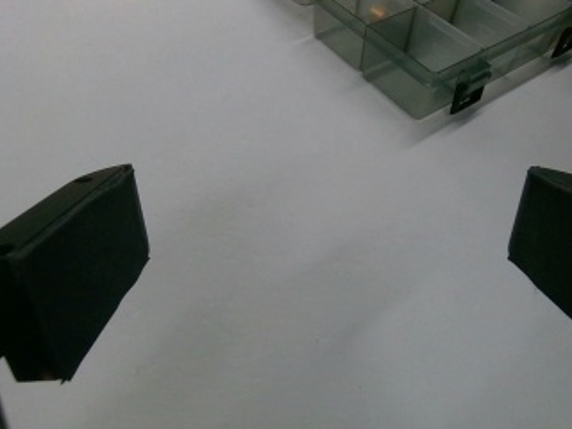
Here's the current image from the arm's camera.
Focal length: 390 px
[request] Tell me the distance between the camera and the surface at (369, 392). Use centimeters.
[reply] 17.3 centimeters
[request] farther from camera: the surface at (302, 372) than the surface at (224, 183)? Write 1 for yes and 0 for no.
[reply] 0
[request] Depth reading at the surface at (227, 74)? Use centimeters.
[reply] 29.6 centimeters
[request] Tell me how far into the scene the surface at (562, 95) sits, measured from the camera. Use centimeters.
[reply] 28.1 centimeters
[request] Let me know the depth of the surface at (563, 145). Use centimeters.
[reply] 25.3 centimeters
